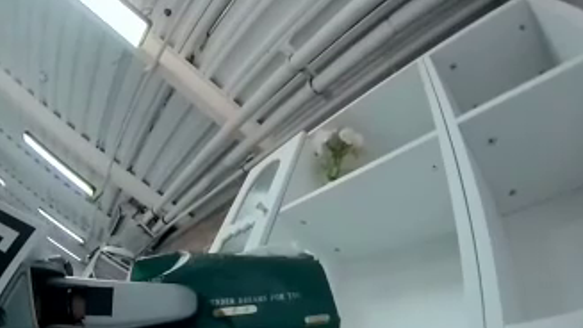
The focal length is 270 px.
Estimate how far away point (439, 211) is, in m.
0.48
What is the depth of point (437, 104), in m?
0.42
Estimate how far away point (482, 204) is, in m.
0.26
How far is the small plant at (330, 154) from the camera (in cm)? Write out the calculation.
Real span ≈ 12.9 cm
Endpoints: (314, 154), (359, 154)
Span in pixels = 359 - 314 = 45 px
Depth = focal length × real span / span in pixels = 270 × 12.9 / 45 = 77.4 cm
